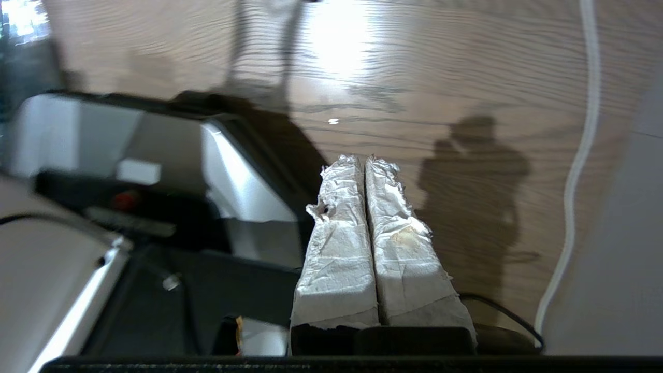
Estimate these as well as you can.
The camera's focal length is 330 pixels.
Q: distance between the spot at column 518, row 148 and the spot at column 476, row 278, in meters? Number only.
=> 0.273
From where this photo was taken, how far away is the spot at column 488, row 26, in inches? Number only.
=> 20.0
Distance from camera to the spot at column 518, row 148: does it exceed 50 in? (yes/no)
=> no
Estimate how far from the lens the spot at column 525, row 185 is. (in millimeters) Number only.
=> 582
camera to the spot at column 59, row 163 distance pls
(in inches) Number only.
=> 17.4
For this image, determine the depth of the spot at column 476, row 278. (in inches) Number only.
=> 26.5
